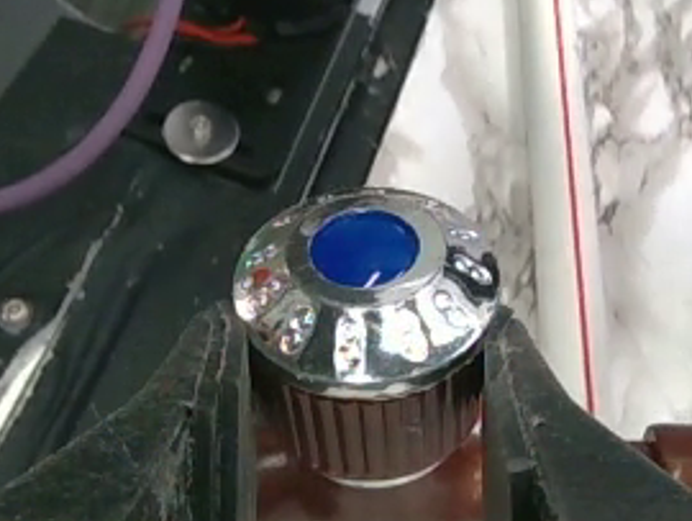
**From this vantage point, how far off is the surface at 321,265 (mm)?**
approximately 140mm

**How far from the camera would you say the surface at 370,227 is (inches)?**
approximately 5.6in

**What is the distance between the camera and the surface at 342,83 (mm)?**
approximately 437mm

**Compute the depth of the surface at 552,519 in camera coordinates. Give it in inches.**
approximately 3.0in

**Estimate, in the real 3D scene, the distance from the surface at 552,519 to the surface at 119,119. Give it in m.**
approximately 0.267m

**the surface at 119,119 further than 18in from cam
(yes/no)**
no

